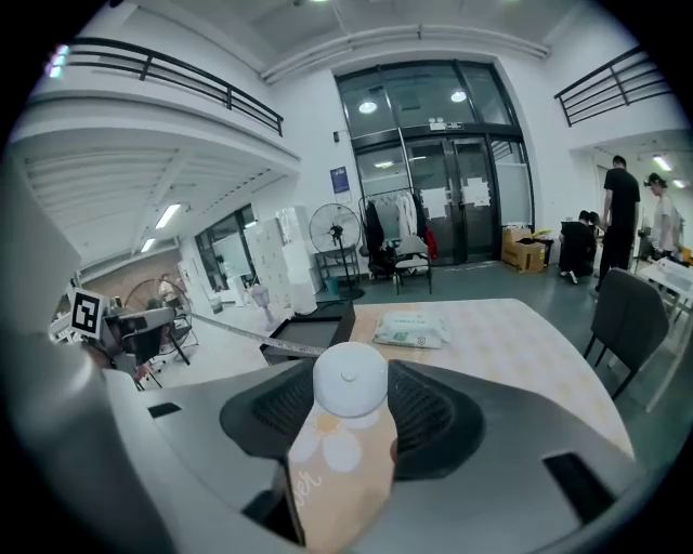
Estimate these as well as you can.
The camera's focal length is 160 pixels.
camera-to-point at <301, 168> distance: 2.7 meters
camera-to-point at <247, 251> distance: 4.0 meters
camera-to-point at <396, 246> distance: 3.2 meters
